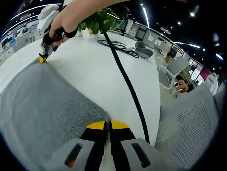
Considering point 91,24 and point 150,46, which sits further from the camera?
point 150,46

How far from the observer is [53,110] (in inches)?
4.20

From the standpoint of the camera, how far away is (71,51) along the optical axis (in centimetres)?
28.8

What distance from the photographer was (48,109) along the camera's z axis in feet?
0.342

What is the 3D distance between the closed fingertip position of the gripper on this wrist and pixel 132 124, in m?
0.053

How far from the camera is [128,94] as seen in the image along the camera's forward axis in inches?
7.41

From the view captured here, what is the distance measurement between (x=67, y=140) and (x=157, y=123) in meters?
0.196

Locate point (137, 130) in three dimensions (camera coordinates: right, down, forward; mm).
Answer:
(54, 87, 126)

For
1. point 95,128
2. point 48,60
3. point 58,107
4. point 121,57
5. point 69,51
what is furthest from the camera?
point 121,57

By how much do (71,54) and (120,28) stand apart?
167.5 cm

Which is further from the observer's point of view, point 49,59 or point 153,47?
point 153,47

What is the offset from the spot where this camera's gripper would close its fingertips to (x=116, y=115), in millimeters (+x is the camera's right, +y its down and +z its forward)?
(14, 6, 16)

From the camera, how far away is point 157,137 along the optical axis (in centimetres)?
12.2

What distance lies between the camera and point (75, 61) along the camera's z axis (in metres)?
0.235

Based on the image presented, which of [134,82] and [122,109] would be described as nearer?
[122,109]

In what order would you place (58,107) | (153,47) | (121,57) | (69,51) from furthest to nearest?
1. (153,47)
2. (121,57)
3. (69,51)
4. (58,107)

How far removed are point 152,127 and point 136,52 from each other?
0.498m

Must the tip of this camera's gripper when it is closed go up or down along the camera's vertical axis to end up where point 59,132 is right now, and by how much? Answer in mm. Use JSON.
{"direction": "down", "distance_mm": 25}

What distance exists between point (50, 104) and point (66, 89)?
0.052m

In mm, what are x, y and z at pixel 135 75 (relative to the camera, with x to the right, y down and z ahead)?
(93, -42, 267)

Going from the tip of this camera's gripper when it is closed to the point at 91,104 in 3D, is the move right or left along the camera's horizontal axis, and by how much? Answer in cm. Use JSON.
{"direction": "left", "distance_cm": 3.5}

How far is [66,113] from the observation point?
11.5cm

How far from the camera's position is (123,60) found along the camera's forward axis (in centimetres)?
33.1

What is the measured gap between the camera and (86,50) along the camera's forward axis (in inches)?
12.50

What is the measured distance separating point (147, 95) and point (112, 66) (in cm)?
15.5

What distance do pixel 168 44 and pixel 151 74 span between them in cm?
596.0

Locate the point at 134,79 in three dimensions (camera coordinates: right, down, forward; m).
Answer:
(0.081, -0.025, 0.246)
